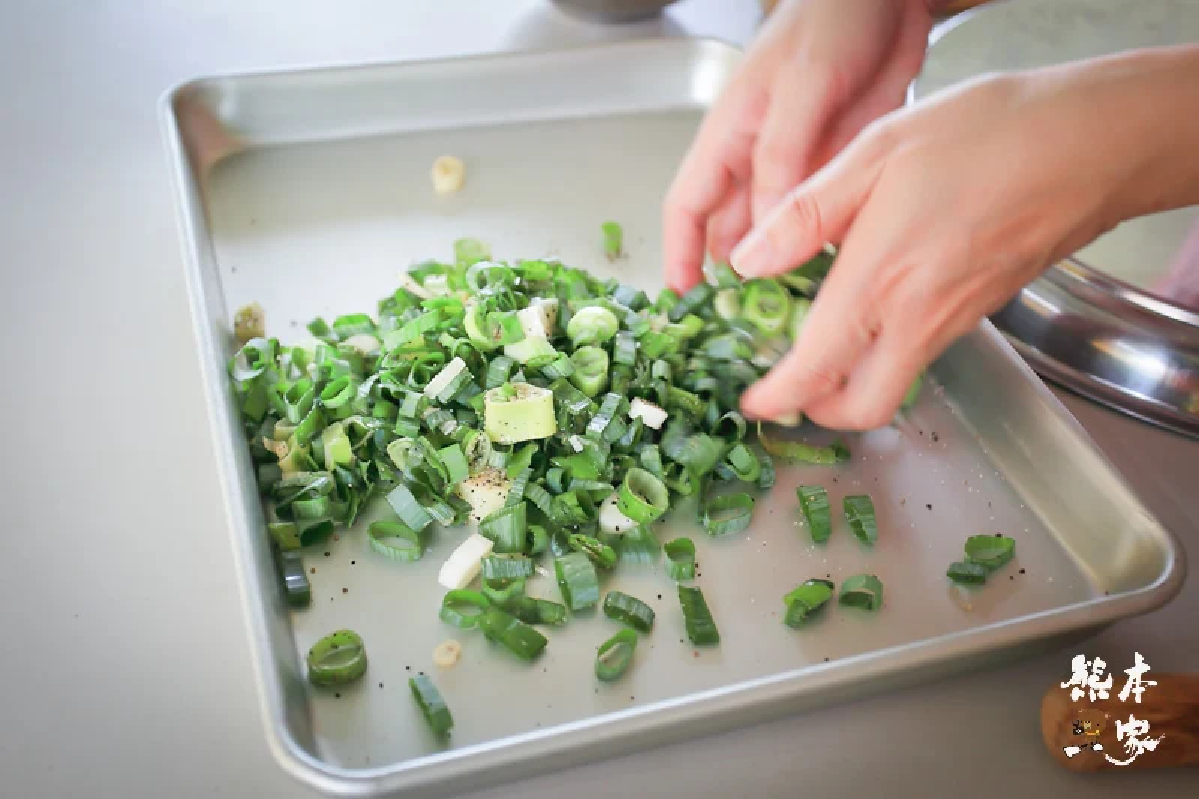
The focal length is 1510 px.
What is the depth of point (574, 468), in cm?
42.1
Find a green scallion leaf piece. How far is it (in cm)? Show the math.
Position in the image: (805, 450)
Edge pixels: (759, 439), (849, 457)
Span in the image = √((849 − 759)² + (457 − 439)²) = 92 px
Physical span ≈ 2.7 cm
Depth = focal length × physical span ÷ span in the image = 1510 × 2.7 ÷ 92 = 44.3 cm
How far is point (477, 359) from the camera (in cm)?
43.8
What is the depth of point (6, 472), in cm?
42.5
